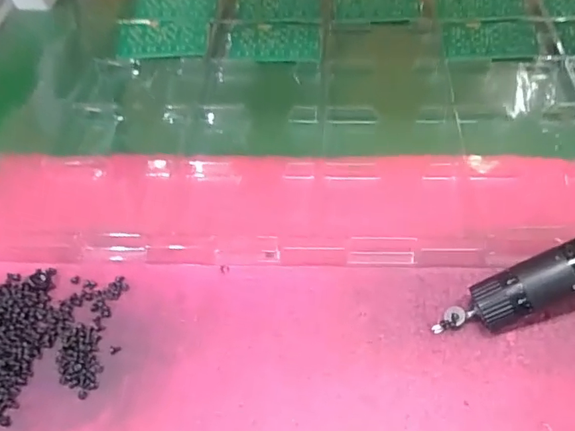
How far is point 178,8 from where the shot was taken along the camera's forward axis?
1.869 ft

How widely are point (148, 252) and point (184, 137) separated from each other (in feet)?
0.40

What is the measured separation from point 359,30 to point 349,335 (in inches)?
13.48

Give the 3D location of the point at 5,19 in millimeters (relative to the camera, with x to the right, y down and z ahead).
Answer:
(-314, -220, 597)

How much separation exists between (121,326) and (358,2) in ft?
1.39

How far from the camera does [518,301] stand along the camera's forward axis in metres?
0.31

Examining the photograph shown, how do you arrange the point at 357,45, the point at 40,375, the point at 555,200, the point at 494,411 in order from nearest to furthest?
1. the point at 494,411
2. the point at 40,375
3. the point at 555,200
4. the point at 357,45

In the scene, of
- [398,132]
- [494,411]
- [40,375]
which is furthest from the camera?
[398,132]

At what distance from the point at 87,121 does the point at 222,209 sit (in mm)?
180

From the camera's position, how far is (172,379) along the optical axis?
1.083ft

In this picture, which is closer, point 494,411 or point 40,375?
point 494,411

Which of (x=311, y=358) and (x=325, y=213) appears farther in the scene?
(x=325, y=213)

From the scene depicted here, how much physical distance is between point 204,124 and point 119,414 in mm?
255

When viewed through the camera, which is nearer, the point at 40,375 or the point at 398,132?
the point at 40,375

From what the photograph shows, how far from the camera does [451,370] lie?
0.32 metres

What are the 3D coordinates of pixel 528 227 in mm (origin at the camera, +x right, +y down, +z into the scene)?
(185, 9, 373)

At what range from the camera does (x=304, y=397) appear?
31.4 cm

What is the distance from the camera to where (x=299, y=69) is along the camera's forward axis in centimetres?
50.4

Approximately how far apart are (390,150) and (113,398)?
0.950 feet

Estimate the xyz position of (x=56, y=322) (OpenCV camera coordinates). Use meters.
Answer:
(-0.158, 0.074, 0.360)

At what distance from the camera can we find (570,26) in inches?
20.01

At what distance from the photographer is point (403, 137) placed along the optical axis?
0.45 m

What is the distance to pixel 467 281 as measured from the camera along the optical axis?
0.35m
